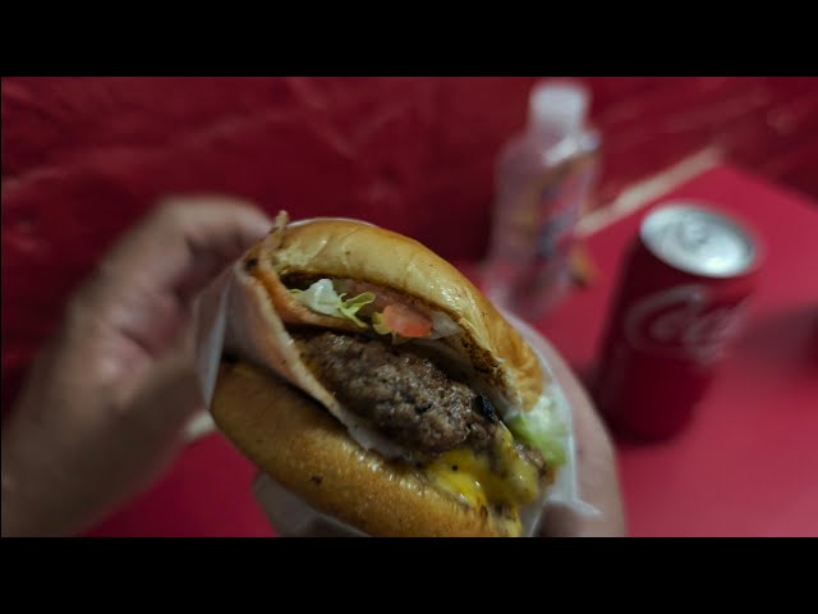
- How far does the hamburger extend at its longest, in inches?
= 4.9
- Give me the longest visible dimension of the bottom bun at (336,462). [inches]
= 4.2
- What width must the gripper clear to close on the coca-cola can at (674,317), in inches?
= 2.3
- How wide should I open the fingers to get around the hamburger, in inches?
= 3.5
- From end to end, how long is the coca-cola can at (674,317), in inches?
= 4.5
